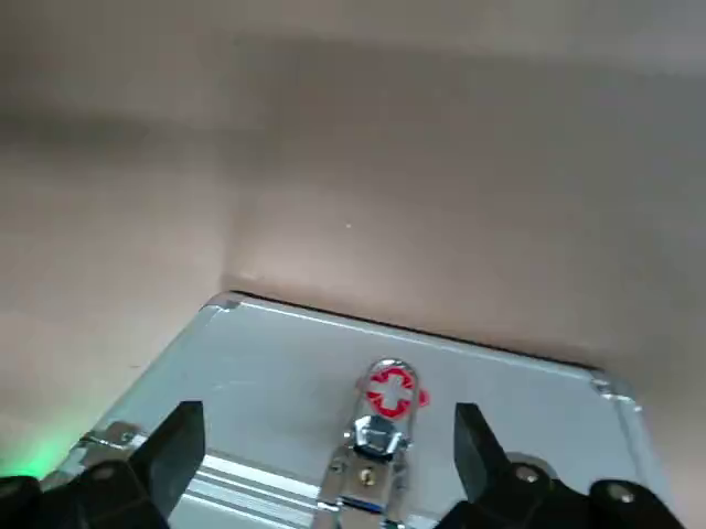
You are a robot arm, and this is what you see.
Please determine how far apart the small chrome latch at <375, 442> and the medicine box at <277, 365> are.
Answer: 0.070 m
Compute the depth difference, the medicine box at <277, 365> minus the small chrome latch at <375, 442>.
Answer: 0.046 m
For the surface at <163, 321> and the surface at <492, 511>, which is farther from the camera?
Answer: the surface at <163, 321>
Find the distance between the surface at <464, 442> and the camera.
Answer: 0.123 m
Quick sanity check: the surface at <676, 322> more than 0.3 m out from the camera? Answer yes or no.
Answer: no
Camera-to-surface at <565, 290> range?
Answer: 0.220 m
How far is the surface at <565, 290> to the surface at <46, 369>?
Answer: 0.422 m
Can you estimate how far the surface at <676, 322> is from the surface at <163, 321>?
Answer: 0.313 m
